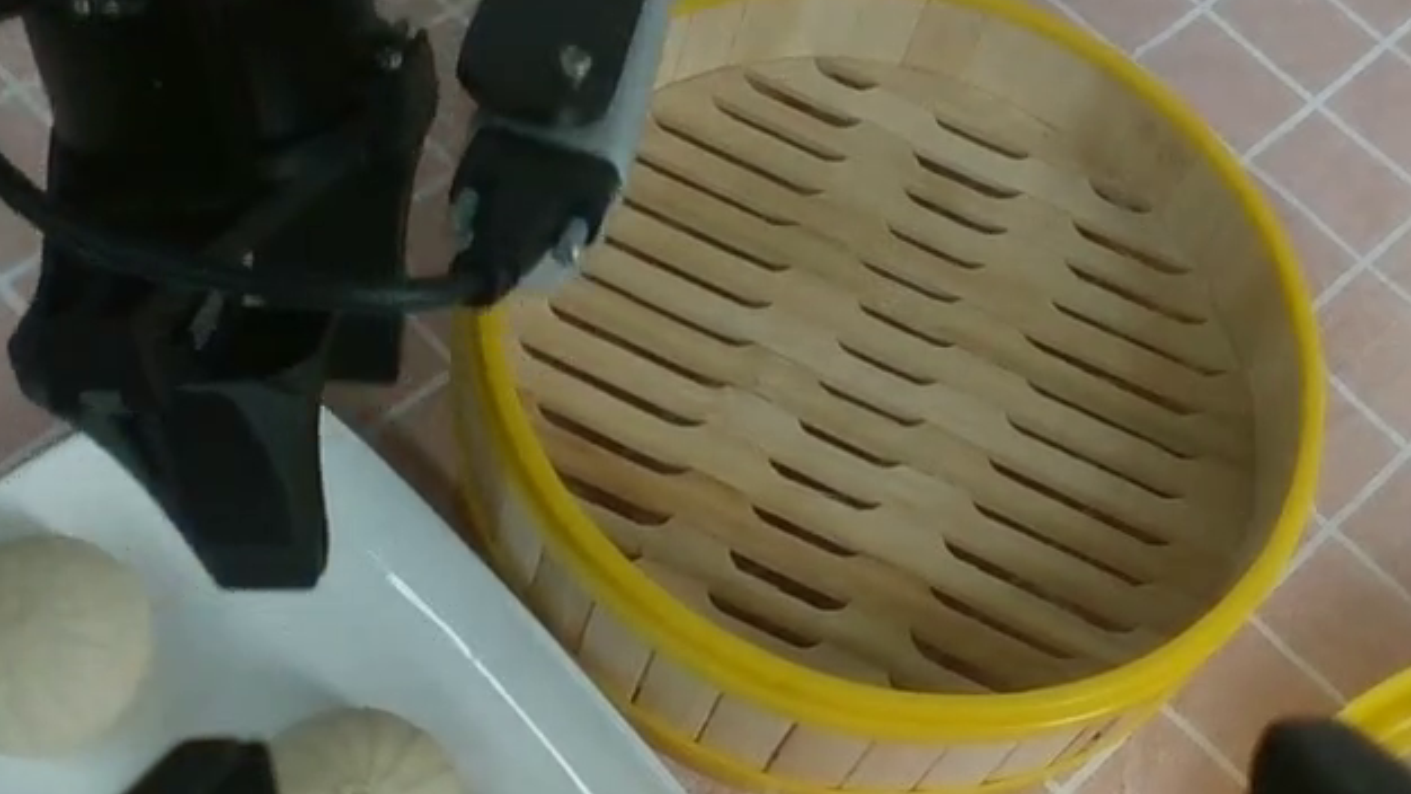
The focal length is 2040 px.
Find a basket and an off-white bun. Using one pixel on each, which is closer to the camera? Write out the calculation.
Basket: pixel (895, 420), depth ≈ 55.5 cm
Off-white bun: pixel (34, 639), depth ≈ 47.4 cm
Depths: 47.4 < 55.5
Answer: off-white bun
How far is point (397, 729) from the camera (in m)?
0.48
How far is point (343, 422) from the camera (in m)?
0.53
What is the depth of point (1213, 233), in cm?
57.4
